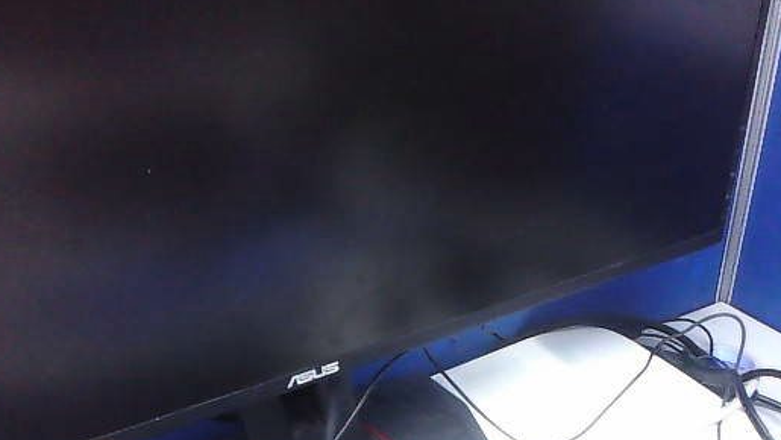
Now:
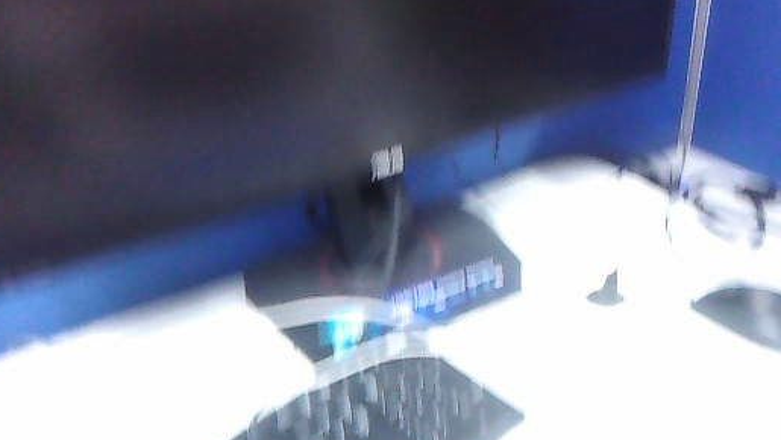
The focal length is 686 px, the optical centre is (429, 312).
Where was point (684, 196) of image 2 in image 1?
[736, 394]
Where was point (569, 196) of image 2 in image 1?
[581, 389]
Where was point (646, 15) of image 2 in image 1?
[695, 171]
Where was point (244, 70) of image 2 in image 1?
[60, 264]
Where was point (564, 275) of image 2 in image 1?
out of view
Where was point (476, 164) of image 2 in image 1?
[459, 337]
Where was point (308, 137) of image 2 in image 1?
[181, 352]
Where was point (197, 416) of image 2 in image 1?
out of view
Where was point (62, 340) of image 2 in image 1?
out of view
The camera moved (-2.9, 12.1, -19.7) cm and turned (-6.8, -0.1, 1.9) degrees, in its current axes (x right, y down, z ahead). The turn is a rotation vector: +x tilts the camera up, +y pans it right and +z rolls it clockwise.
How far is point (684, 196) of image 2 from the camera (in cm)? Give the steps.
Same point in image 1: (736, 394)
Lens distortion: small
With the camera's turn undone = (736, 394) rotated by (6.8, 0.1, -1.9) degrees = (737, 302)
Parallax in y = 302 - 196 = 106 px
Pixels from centre = 302 - 312 = -10 px
Depth = (focal length * move down - pixels from centre * move ahead) / parallax = (686 * 12.1 - (-10) * (-19.7)) / 106 = (8300.6 - 197) / 106 = 8103.6 / 106 = 76.4 cm
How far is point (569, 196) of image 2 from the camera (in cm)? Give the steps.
Same point in image 1: (581, 389)
Lens distortion: small
With the camera's turn undone = (581, 389) rotated by (6.8, 0.1, -1.9) degrees = (582, 302)
Parallax in y = 302 - 196 = 106 px
Pixels from centre = 302 - 312 = -10 px
Depth = (focal length * move down - pixels from centre * move ahead) / parallax = (686 * 12.1 - (-10) * (-19.7)) / 106 = (8300.6 - 197) / 106 = 8103.6 / 106 = 76.4 cm
